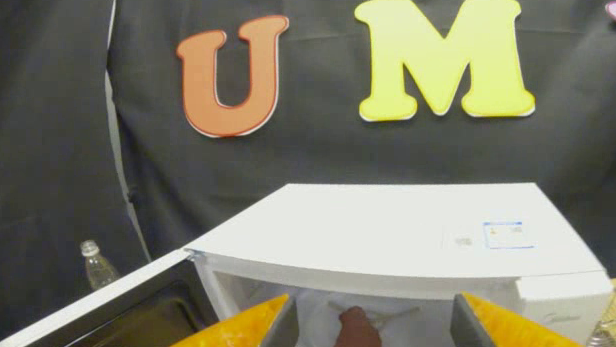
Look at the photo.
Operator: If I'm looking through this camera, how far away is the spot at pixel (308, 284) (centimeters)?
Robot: Around 27.6 centimetres.
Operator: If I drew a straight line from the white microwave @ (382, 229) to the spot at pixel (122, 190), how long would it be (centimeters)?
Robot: Looks like 91.8 centimetres.
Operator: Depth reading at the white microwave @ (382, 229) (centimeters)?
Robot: Its depth is about 33.5 centimetres.
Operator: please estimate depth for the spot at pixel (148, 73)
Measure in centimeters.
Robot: 83.6 centimetres.
